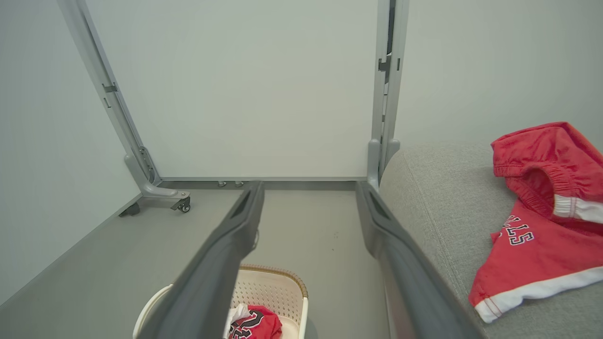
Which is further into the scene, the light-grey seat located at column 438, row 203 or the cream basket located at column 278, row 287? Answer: The cream basket
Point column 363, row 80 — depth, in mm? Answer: Approx. 747 mm
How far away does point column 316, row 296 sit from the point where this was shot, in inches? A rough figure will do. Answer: Approx. 23 in
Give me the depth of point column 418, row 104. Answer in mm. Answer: Approx. 751 mm
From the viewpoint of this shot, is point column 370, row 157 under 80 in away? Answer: Yes
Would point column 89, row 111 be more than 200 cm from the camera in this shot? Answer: No
